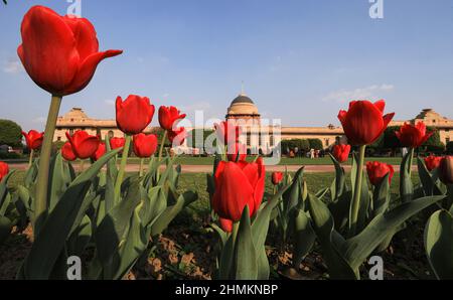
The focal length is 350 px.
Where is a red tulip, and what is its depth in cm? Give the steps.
Position in the image: (59, 50)
Endpoints: (24, 17), (90, 80)
Span in the image = √((90 − 24)² + (80 − 17)²) = 91 px
True span ≈ 7.1 cm
Depth = focal length × true span ÷ span in the image = 350 × 7.1 ÷ 91 = 27.3 cm
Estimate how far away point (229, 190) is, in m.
0.294
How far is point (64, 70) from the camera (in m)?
0.278
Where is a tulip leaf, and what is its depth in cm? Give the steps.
Position in the image: (59, 225)
Endpoints: (28, 278), (115, 150)
Span in the image = √((115 − 28)² + (278 − 150)²) = 155 px
True span ≈ 12.7 cm
Depth = focal length × true span ÷ span in the image = 350 × 12.7 ÷ 155 = 28.7 cm
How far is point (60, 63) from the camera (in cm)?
27.7
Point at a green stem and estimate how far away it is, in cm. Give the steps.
Position in the image: (45, 164)
Endpoints: (35, 236), (54, 96)
Span in the image = √((54 − 35)² + (236 − 96)²) = 141 px
True span ≈ 11.2 cm
Depth = focal length × true span ÷ span in the image = 350 × 11.2 ÷ 141 = 27.8 cm
